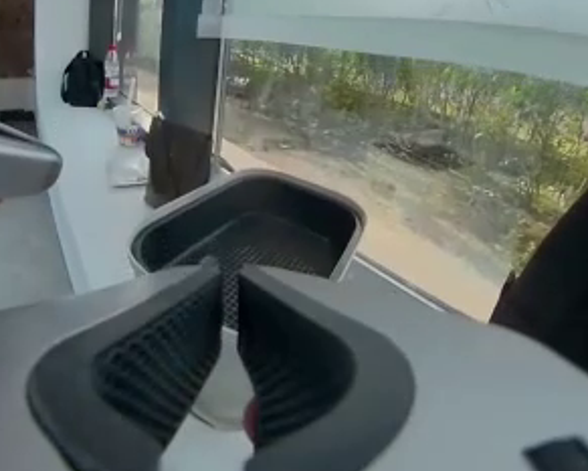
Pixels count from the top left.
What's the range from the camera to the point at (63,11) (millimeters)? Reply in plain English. The point at (63,11) appears at a camera distance of 784mm.
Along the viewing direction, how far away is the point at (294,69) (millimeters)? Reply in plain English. The picture puts the point at (294,69) at a depth of 466mm.
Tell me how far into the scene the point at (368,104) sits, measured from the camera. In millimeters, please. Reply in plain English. In camera coordinates, the point at (368,104) has a depth of 409mm.
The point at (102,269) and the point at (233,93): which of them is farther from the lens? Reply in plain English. Ranking the point at (102,269) and the point at (233,93) by depth, the farther comes out as the point at (233,93).
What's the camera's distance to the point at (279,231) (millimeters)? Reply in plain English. The camera is separated from the point at (279,231) by 399mm.
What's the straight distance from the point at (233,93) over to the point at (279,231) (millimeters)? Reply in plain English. Measured in 3D, the distance from the point at (233,93) to the point at (279,231) is 371mm.
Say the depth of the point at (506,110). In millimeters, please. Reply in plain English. The distance from the camera to the point at (506,110) is 300mm.
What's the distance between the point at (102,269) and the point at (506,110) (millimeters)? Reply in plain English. The real-world distance between the point at (102,269) and the point at (506,110) is approximately 590mm.
